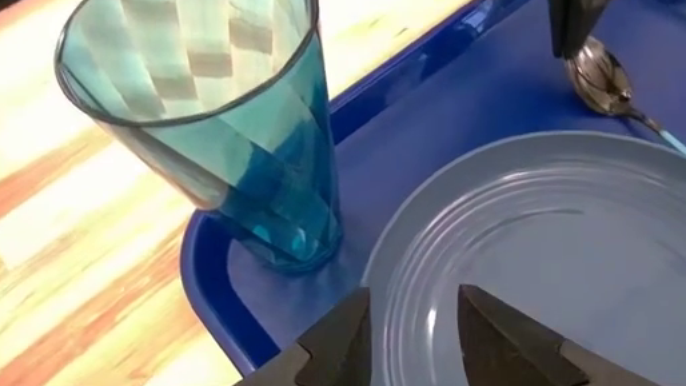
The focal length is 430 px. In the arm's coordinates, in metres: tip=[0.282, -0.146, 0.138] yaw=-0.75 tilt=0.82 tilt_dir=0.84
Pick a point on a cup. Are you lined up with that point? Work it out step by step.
Cup: pixel (190, 70)
Spot straight below the gripper: (398, 380)
Gap right in the picture: about -0.094 m
Gap up in the picture: about 0.120 m
Picture right, in the arm's axes = (cos(yaw), sin(yaw)) = (cos(-0.75), sin(-0.75)) = (0.732, -0.682)
Picture up, in the arm's axes = (-sin(yaw), cos(yaw)) = (0.682, 0.732)
Move = gap right * picture right + gap up * picture up = -0.094 * (0.732, -0.682) + 0.120 * (0.682, 0.732) = (0.013, 0.152) m
Goal = tip + move = (0.282, -0.146) + (0.013, 0.152) = (0.295, 0.006) m
Length of the move = sqrt(0.013^2 + 0.152^2) = 0.153 m
Lined up (within 0.02 m)? 0.153 >= 0.02, so no
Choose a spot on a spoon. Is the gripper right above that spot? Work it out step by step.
Spoon: pixel (597, 72)
Spot straight below the gripper: (398, 380)
Gap right in the picture: about 0.150 m
Gap up in the picture: about 0.211 m
Picture right, in the arm's axes = (cos(yaw), sin(yaw)) = (cos(-0.75), sin(-0.75)) = (0.732, -0.682)
Picture up, in the arm's axes = (-sin(yaw), cos(yaw)) = (0.682, 0.732)
Move = gap right * picture right + gap up * picture up = 0.150 * (0.732, -0.682) + 0.211 * (0.682, 0.732) = (0.254, 0.052) m
Goal = tip + move = (0.282, -0.146) + (0.254, 0.052) = (0.536, -0.094) m
Length of the move = sqrt(0.254^2 + 0.052^2) = 0.259 m
Lined up (within 0.02 m)? 0.259 >= 0.02, so no
